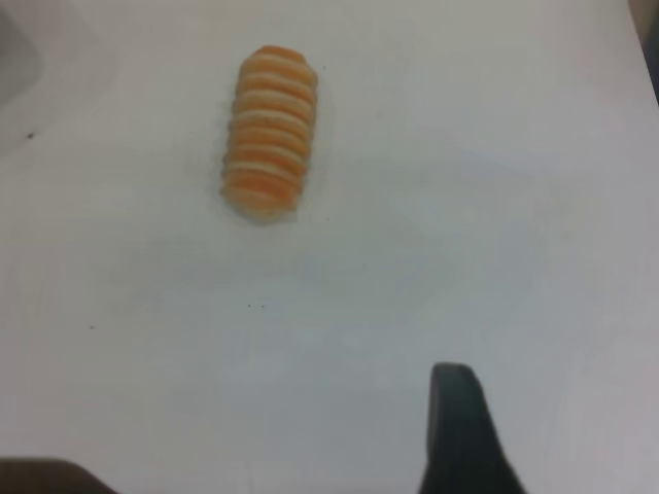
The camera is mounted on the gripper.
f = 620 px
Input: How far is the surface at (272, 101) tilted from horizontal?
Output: Approximately 6 degrees.
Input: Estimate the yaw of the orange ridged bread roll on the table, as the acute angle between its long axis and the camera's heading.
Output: Approximately 2 degrees.
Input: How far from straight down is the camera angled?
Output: Approximately 26 degrees.
